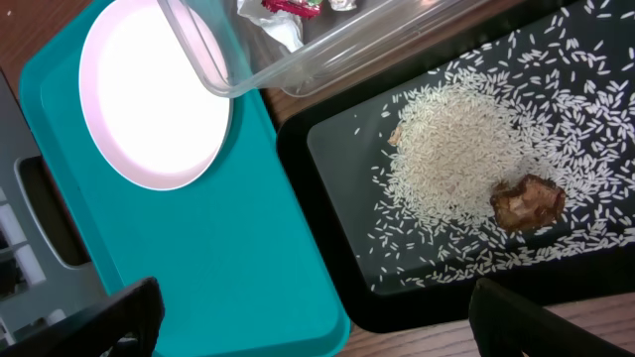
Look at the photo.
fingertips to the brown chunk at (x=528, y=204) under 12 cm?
nope

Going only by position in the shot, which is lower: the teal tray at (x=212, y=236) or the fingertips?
the fingertips

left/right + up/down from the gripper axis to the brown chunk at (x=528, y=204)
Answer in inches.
5.8 in right; 1.5 in down

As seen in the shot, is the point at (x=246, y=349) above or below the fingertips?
below

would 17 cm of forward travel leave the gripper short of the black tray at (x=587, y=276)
nope

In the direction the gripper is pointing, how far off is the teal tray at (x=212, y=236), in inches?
around 8.5 in

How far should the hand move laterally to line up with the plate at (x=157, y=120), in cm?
16.5 cm left

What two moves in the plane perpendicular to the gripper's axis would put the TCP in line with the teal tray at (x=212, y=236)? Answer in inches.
4.4 in left; 5.1 in down

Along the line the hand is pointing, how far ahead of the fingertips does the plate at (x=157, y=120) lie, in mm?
around 255 mm

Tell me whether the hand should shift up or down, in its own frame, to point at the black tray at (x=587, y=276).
down

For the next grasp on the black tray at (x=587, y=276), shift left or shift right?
right

